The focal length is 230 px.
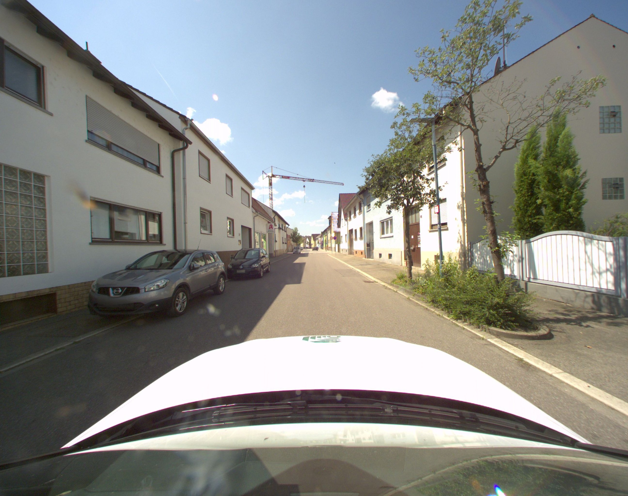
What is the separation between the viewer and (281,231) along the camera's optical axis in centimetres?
4789

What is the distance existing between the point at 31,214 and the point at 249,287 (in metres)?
6.04

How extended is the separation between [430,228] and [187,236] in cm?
1155

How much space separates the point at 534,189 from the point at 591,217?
11.7 ft

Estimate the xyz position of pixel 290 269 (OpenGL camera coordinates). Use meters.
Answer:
(-1.88, -1.54, -15.71)

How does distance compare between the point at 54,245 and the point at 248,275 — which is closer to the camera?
the point at 54,245

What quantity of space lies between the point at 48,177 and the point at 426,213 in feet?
43.5

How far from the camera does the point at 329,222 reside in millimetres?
72948

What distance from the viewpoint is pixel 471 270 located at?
16.8 ft

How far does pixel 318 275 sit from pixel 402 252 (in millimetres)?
6147

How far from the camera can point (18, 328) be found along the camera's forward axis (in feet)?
15.6

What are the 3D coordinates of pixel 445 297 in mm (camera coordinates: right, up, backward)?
(2772, -1101, -5140)

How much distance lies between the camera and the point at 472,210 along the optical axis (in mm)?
8748

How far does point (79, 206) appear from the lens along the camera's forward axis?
622cm

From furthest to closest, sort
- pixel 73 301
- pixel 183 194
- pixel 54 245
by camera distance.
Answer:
pixel 183 194
pixel 73 301
pixel 54 245

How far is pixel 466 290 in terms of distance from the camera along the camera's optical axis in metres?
4.65

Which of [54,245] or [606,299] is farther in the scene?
[54,245]

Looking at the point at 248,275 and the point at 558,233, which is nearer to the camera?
the point at 558,233

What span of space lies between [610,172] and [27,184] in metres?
17.5

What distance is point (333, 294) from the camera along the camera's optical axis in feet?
24.3

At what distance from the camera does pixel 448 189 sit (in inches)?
383

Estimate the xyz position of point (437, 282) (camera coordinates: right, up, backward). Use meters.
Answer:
(2.97, -0.87, -5.83)

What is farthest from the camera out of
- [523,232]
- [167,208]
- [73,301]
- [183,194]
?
[183,194]
